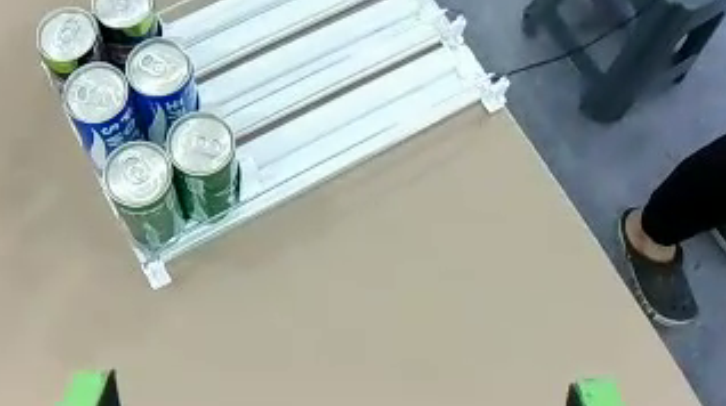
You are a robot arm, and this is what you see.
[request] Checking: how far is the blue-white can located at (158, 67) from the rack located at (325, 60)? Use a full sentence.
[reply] The distance separating the blue-white can located at (158, 67) and the rack located at (325, 60) is roughly 8.4 inches.
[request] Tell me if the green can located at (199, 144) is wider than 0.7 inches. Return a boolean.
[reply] True
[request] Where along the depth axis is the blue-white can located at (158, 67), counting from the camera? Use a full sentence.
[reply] The distance from the camera to the blue-white can located at (158, 67) is 24.7 inches.
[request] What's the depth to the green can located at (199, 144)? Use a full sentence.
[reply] The green can located at (199, 144) has a depth from the camera of 23.9 inches.
